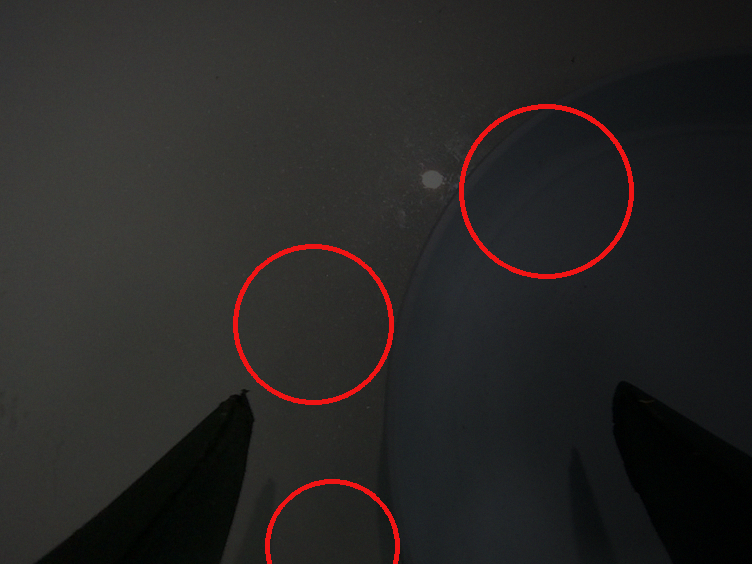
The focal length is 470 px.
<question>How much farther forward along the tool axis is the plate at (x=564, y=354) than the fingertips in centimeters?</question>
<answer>2.9 cm forward.</answer>
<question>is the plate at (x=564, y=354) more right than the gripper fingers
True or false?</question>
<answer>true</answer>
